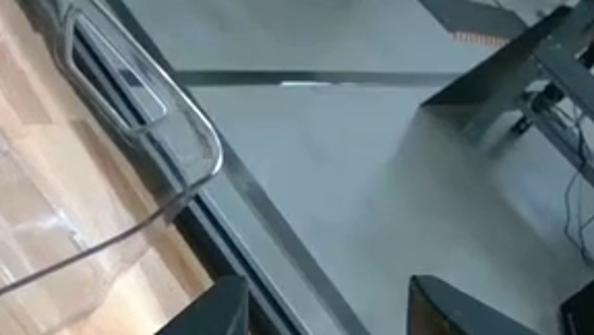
how far away is the surface at (292, 108) from the camera in this shot
Measure in centimetres. Roughly is fine.
236 cm
how far away is the surface at (301, 104) from the camera in this shot
Measure in centimetres. Roughly is fine.
241 cm
how far away is the surface at (50, 323) from the camera in this shot
Measure in centimetres. Roughly is fine.
32 cm
how far away is the surface at (158, 36) from the camera in this shot
Measure in centimetres. Roughly is fine.
221 cm
how far away is the surface at (497, 180) from the camera in this shot
Measure in centimetres. Roughly is fine.
285 cm
how far away is the surface at (491, 145) from the camera in this shot
Measure in centimetres. Roughly is fine.
308 cm
Tell me the distance from the camera to the surface at (34, 172). Measure in centimetres. Roughly is fine.
38 cm
